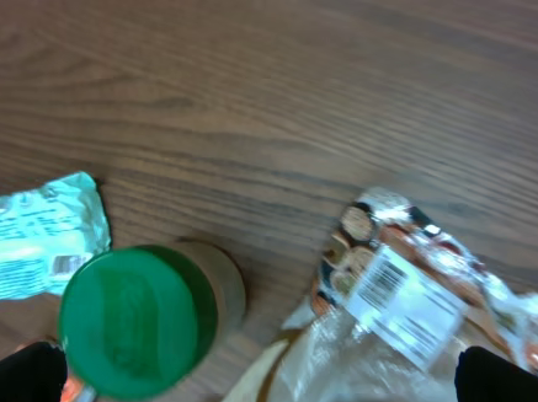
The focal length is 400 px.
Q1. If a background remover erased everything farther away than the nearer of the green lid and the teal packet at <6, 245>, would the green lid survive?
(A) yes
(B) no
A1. A

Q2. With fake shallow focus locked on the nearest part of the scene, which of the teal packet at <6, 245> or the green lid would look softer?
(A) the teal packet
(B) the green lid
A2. A

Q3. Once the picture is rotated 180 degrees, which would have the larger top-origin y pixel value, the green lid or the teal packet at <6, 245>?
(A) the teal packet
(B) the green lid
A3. A

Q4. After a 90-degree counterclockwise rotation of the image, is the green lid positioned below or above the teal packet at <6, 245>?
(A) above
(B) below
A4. A

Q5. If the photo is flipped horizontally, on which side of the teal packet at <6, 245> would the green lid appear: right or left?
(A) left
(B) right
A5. A

